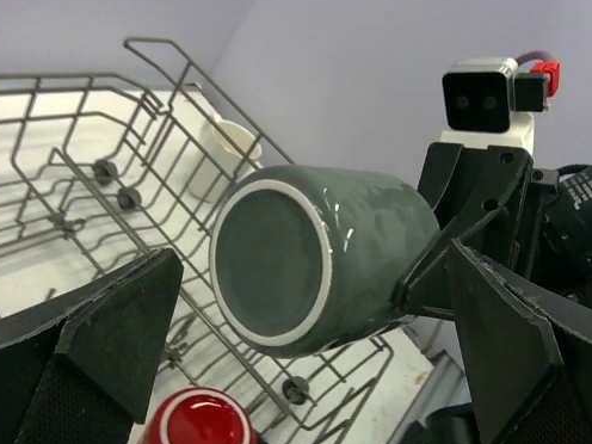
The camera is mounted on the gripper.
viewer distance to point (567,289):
0.332 m
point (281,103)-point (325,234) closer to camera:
point (325,234)
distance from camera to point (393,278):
0.196 m
